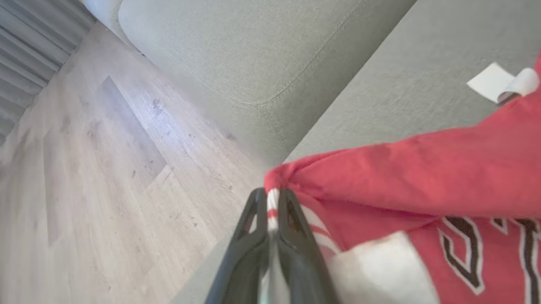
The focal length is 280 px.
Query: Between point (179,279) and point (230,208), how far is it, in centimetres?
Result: 25.1 centimetres
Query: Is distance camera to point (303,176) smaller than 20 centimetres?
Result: yes
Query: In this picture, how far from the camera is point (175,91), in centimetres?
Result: 131.6 centimetres
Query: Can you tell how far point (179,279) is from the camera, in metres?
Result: 0.779 metres
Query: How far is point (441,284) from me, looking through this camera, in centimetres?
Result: 13.0 centimetres
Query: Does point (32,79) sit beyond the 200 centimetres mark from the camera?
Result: yes
